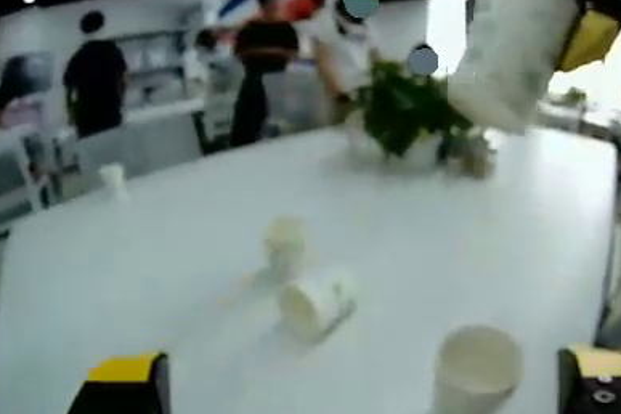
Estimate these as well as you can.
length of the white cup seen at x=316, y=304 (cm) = 11.9
